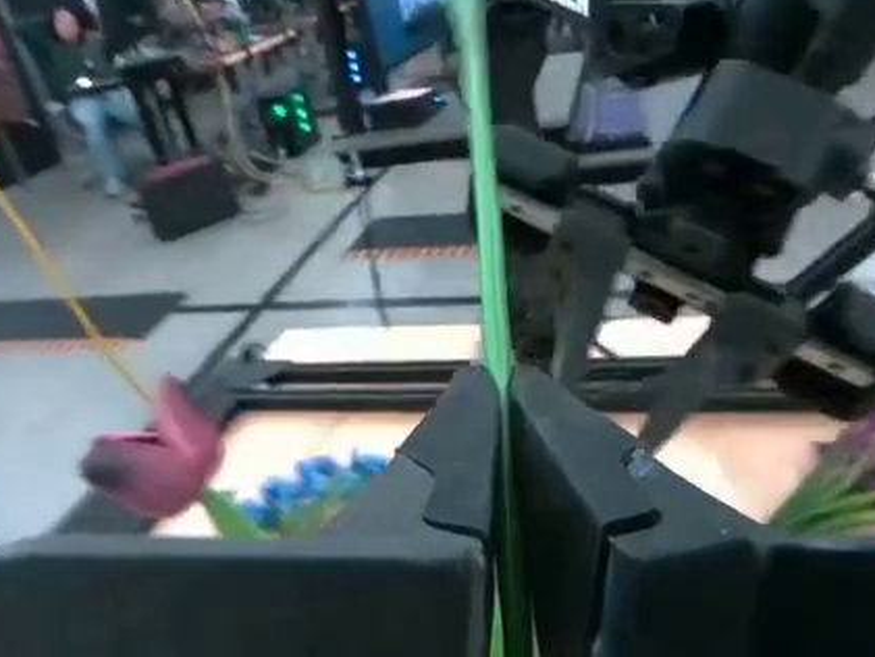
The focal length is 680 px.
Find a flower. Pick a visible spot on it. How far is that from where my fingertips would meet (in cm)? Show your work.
Where the fingertips would meet: at (504, 407), depth ~ 11.0 cm
Flower: at (154, 460), depth ~ 24.7 cm
Forward = object depth - fingertip depth = 24.7 - 11.0 = 13.7 cm
Right of the fingertips ~ -11.6 cm
Down from the fingertips ~ 4.4 cm
Distance = sqrt(forward**2 + right**2 + down**2) = sqrt(13.7**2 + (-11.6)**2 + 4.4**2) = 18.5 cm
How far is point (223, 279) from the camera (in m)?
3.487
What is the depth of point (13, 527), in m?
2.072
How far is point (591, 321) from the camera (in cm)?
25.3
